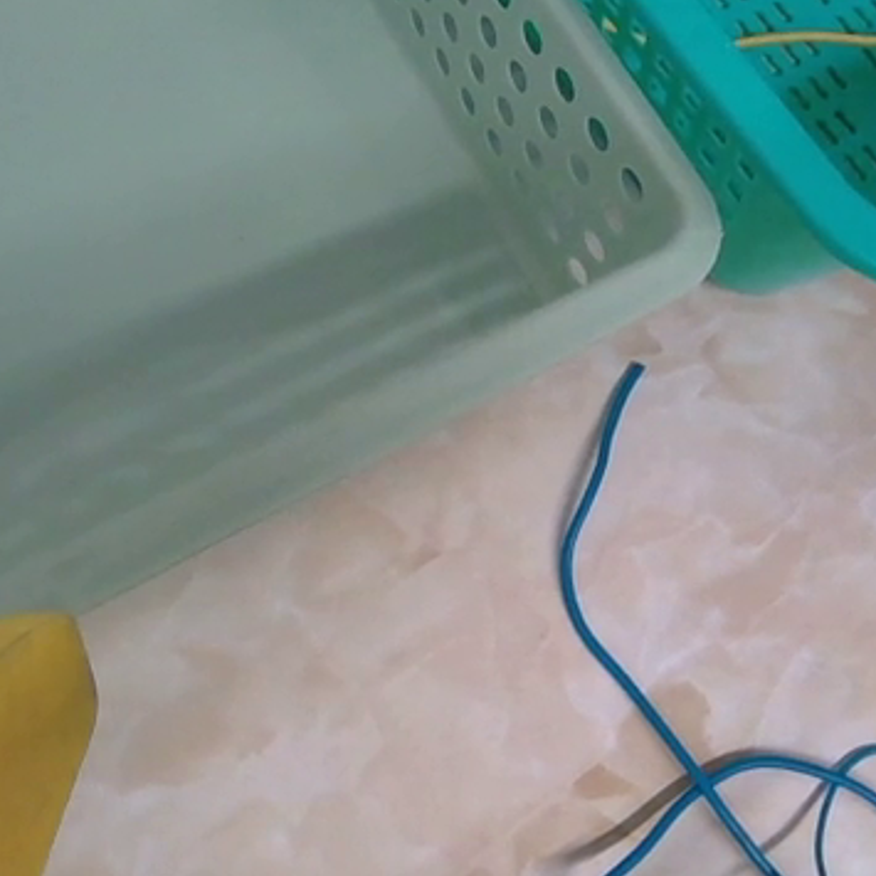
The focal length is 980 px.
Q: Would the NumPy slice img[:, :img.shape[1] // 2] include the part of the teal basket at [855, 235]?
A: No.
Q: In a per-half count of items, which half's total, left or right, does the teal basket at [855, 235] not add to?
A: Left.
